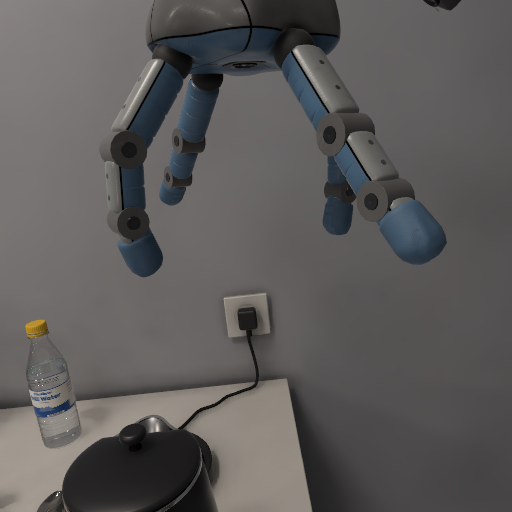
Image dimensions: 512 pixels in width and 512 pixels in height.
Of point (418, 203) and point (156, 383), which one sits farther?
point (156, 383)

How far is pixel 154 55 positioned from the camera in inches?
6.94

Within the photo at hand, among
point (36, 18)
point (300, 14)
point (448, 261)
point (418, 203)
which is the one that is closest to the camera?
point (418, 203)

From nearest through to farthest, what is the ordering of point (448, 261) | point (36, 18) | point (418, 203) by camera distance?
point (418, 203), point (36, 18), point (448, 261)

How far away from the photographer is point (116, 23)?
74.1cm

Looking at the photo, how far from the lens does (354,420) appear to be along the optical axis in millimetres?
938

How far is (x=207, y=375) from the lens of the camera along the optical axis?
90.2 cm

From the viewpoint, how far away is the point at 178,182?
0.900 ft

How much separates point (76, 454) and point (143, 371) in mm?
202

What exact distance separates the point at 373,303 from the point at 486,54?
0.484m

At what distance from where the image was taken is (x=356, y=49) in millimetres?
762

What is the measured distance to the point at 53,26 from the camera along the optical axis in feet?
2.424

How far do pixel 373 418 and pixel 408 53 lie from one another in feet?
2.336

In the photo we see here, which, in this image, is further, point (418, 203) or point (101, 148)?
point (101, 148)

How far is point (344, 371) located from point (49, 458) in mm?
557

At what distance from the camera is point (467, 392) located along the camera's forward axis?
930 mm

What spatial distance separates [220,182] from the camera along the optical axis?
2.655 ft

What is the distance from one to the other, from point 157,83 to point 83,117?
68.0 centimetres

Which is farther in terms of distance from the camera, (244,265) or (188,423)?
(244,265)

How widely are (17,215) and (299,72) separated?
793 millimetres

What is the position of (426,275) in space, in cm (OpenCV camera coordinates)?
(33.1, 3.8, 86.4)

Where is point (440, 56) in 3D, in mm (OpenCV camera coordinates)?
(318, -344, 768)

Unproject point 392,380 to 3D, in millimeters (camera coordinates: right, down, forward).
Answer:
(281, 257, 918)
